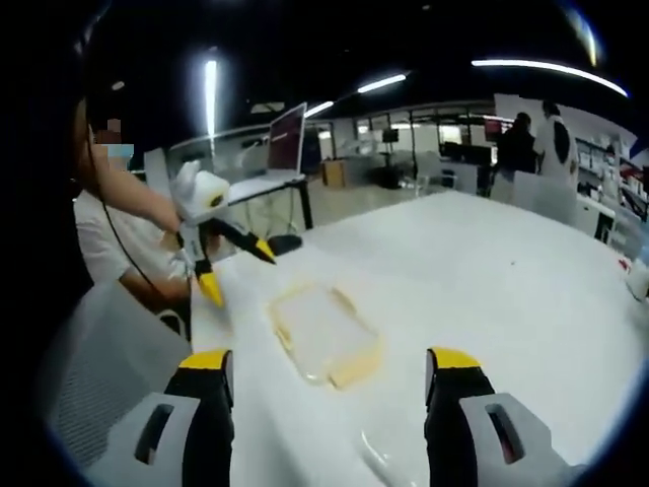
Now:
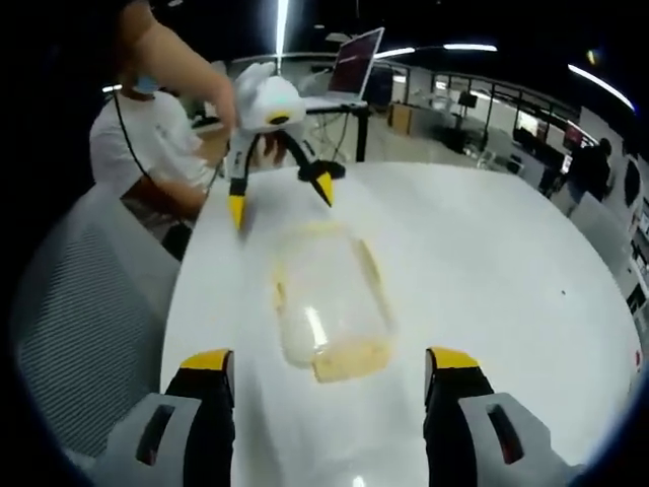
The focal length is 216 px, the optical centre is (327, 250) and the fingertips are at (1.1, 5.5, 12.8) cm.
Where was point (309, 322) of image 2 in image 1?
[315, 353]
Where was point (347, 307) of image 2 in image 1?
[339, 337]
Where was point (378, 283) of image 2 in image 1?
[355, 312]
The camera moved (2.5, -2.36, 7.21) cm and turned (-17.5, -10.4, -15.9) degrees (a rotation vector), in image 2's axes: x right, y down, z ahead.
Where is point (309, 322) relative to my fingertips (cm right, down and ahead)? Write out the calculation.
Same point in image 1: (315, 353)
Lens distortion: too large to triangulate
Estimated depth ≈ 19.8 cm
Right of the camera ≈ -1.7 cm
Down from the camera ≈ 6.9 cm
Offset = (right, down, depth) - fingertips = (-1.7, 6.9, 19.8) - (1.1, 5.5, 12.8) = (-2.8, 1.4, 7.0) cm
Is that point where the fingertips would close? no
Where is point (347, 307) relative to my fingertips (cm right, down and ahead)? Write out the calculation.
Same point in image 1: (339, 337)
Lens distortion: too large to triangulate
Estimated depth ≈ 21.1 cm
Right of the camera ≈ 2.0 cm
Down from the camera ≈ 5.8 cm
Offset = (right, down, depth) - fingertips = (2.0, 5.8, 21.1) - (1.1, 5.5, 12.8) = (0.9, 0.3, 8.3) cm
Is that point where the fingertips would close? no
